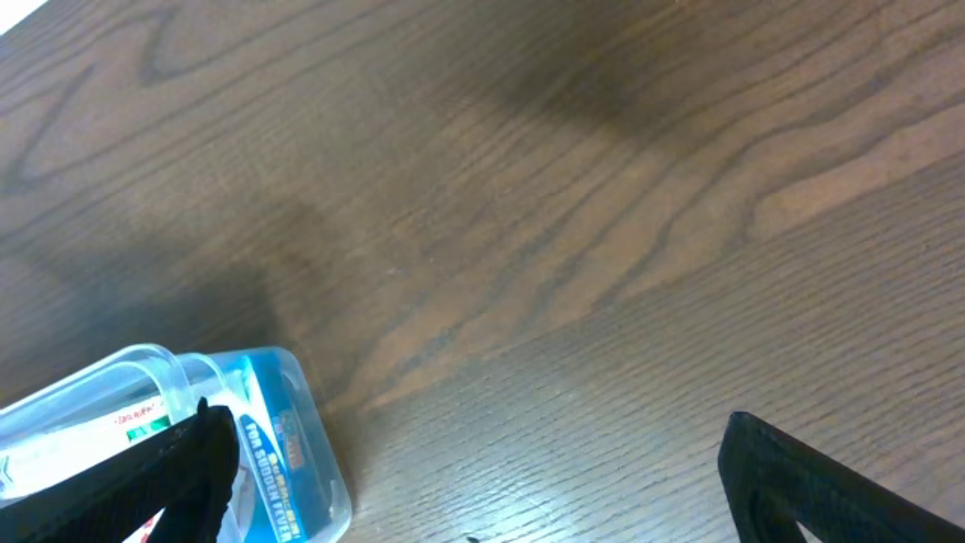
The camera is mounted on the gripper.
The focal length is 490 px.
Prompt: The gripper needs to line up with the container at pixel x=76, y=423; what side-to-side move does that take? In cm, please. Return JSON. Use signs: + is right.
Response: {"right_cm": -18}

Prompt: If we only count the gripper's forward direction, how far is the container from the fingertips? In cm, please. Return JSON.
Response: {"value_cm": 10}

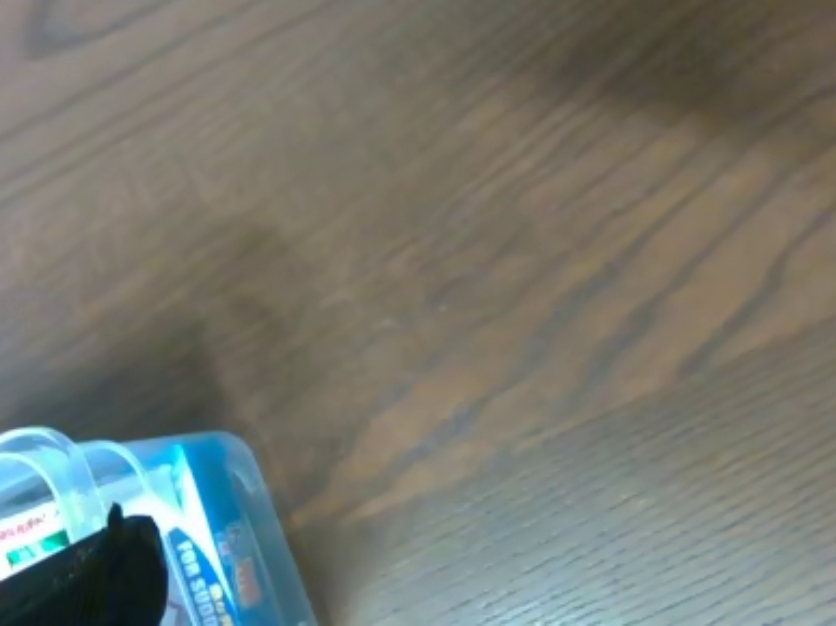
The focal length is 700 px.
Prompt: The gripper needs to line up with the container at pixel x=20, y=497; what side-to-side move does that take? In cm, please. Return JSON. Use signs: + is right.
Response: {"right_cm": -16}

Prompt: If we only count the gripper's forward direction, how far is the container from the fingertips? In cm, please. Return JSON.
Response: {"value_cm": 10}

